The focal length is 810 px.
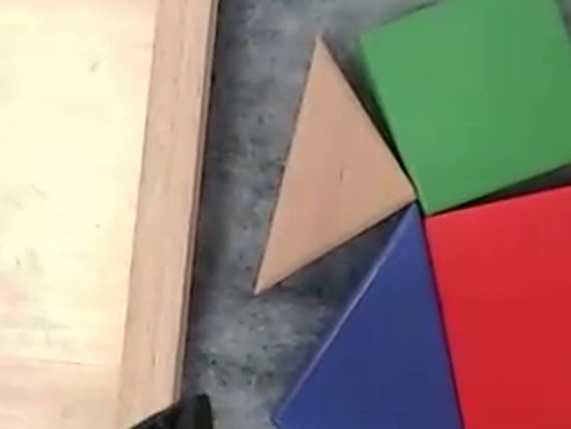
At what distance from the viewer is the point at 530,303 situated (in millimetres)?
149

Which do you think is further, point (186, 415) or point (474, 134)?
point (474, 134)

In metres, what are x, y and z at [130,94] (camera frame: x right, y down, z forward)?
(-0.030, -0.023, 0.162)

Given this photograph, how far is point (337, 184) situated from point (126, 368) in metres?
0.053

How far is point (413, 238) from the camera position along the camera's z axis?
150 millimetres

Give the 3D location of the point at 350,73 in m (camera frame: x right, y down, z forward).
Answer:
(0.013, -0.027, 0.161)

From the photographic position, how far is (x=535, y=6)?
15.2cm

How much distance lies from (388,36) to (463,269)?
4.5 cm

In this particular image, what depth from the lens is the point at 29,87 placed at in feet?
0.530

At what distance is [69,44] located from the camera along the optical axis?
6.42 inches

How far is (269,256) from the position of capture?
5.99 inches

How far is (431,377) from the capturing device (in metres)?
0.148

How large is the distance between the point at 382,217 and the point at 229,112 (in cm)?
3.7

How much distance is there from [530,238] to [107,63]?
0.287ft

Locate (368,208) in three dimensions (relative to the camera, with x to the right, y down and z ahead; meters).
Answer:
(0.015, -0.001, 0.151)

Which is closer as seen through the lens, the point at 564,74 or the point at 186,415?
the point at 186,415

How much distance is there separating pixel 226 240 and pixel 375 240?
1.16 inches

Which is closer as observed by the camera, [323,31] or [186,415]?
[186,415]

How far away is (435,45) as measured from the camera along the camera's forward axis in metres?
0.152

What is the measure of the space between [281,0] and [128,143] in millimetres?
40

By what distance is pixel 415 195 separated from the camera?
0.499 feet
